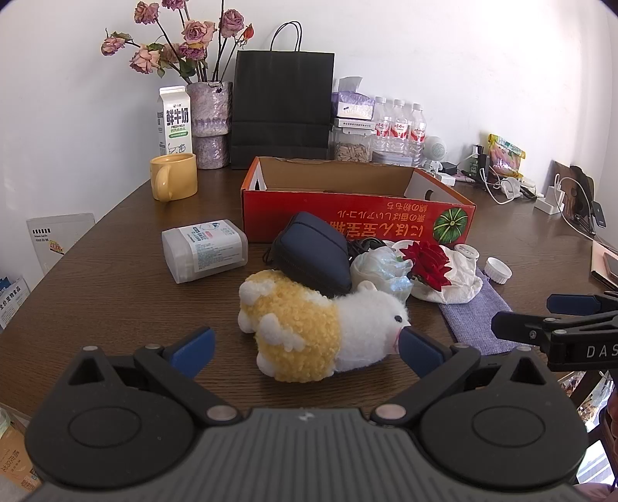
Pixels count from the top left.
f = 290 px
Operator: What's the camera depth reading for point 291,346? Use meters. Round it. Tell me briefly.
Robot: Looks like 0.17 m.
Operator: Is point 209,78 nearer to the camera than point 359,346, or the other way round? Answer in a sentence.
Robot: Pretty sure it's point 359,346.
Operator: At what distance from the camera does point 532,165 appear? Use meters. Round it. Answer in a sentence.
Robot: Point 532,165 sits about 0.91 m away.
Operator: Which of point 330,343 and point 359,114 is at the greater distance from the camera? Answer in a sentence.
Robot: The more distant is point 359,114.
